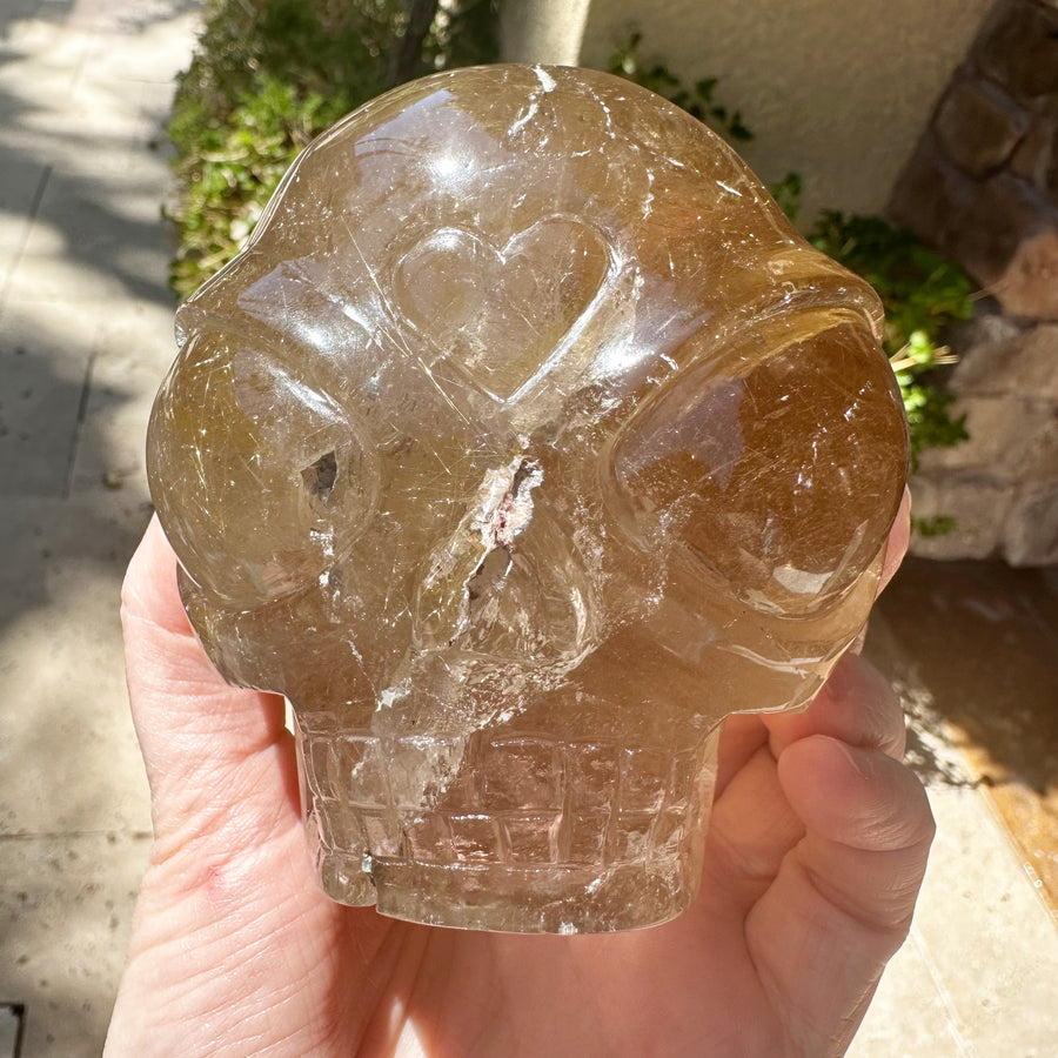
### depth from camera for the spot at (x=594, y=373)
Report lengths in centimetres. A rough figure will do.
21 cm

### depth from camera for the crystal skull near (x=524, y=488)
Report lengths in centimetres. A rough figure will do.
21 cm

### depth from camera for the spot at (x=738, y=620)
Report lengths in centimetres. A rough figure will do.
22 cm

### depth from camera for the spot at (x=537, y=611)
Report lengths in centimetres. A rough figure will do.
21 cm

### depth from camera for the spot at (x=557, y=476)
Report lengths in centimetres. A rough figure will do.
21 cm

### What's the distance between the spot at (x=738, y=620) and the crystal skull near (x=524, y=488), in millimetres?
31 mm

